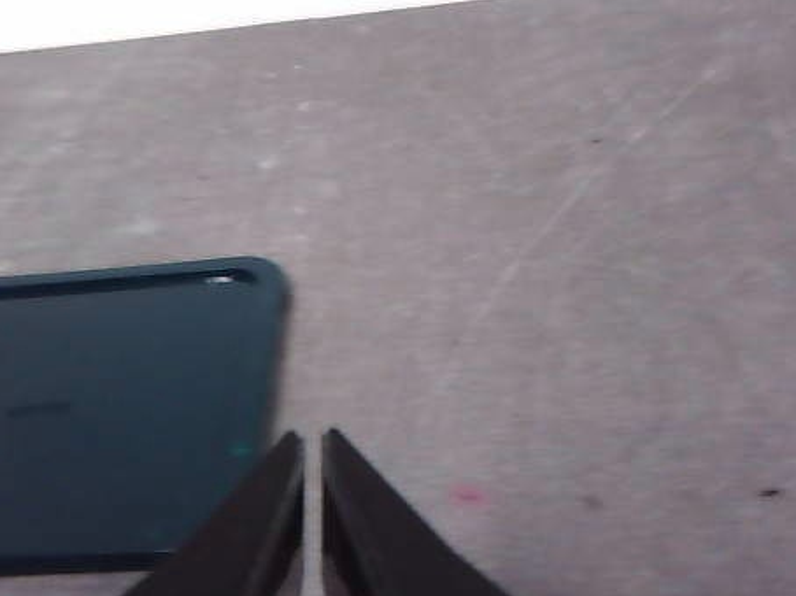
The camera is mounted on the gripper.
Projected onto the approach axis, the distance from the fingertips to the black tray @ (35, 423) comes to 15.7 centimetres.
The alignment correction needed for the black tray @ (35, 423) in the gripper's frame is 10.5 centimetres left and 9.5 centimetres down.
